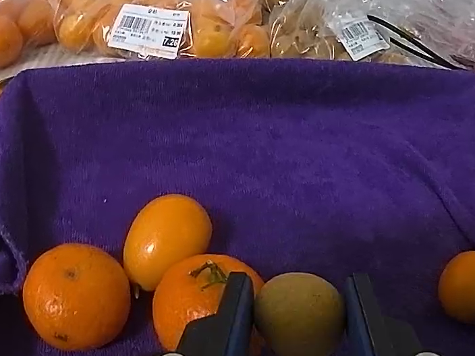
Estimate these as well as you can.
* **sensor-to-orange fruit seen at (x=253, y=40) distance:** 29.1 centimetres
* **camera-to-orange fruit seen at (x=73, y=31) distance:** 26.7 centimetres
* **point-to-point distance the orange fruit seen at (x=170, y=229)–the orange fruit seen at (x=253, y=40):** 18.5 centimetres
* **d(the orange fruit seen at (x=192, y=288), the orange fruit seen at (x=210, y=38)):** 19.8 centimetres
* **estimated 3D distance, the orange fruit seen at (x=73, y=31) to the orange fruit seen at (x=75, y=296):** 22.9 centimetres
